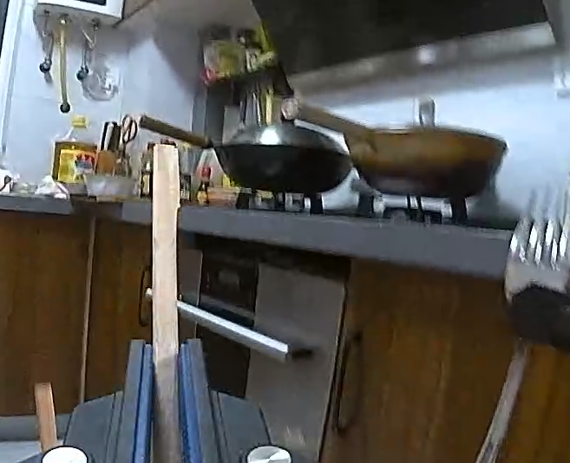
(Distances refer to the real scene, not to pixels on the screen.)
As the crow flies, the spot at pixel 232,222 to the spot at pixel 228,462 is 82.0 cm.
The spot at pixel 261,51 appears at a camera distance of 168.2 cm.
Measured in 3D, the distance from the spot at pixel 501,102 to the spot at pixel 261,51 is 84.7 cm.
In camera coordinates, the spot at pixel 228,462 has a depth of 8.2 cm.
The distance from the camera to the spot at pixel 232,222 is 89.7 cm.
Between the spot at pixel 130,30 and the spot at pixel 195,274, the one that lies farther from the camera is the spot at pixel 130,30.
